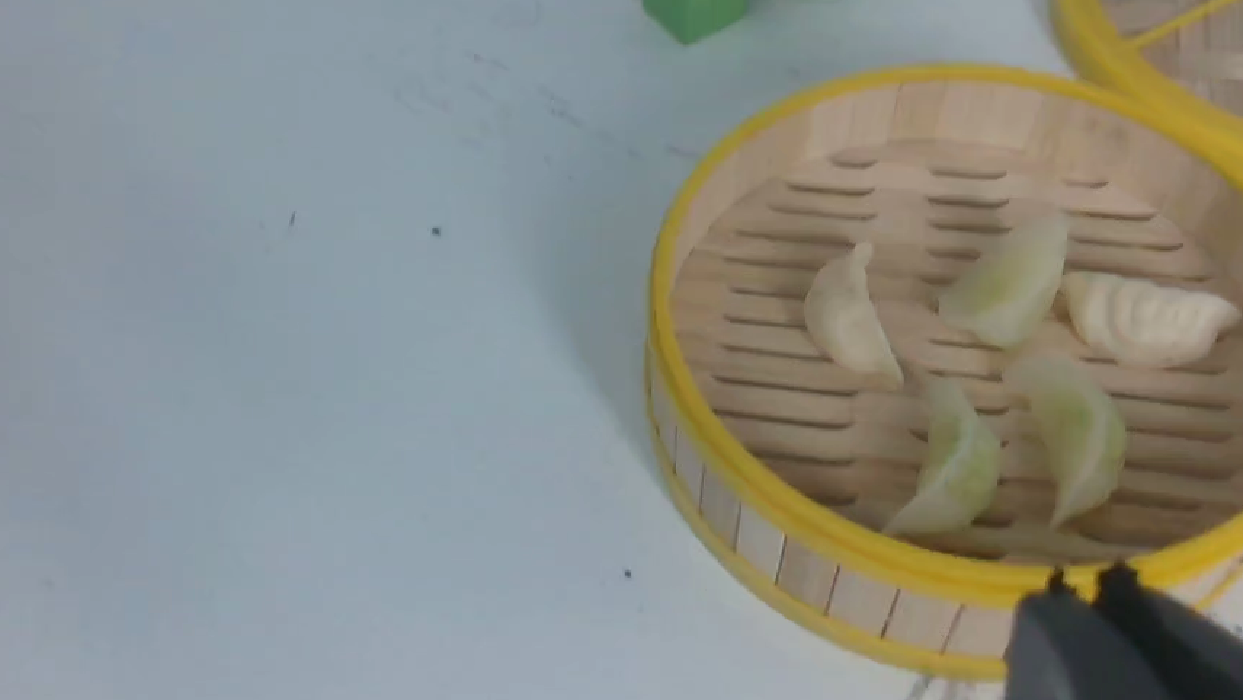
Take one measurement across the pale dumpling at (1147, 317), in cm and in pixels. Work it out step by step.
Real size ~ 3.0 cm
Opposite edges: (1138, 366), (1155, 282)
Size in the image = sqrt((1155 - 1138)**2 + (366 - 282)**2) = 86 px
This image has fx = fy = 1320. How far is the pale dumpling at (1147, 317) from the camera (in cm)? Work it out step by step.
Depth = focal length * real size / size in the image = 1320 * 3.0 / 86 = 46.0 cm
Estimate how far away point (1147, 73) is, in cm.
55.6
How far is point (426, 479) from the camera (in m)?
0.489
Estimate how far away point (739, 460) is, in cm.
40.8
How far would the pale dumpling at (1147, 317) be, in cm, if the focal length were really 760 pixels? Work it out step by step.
Depth = focal length * real size / size in the image = 760 * 3.0 / 86 = 26.5 cm
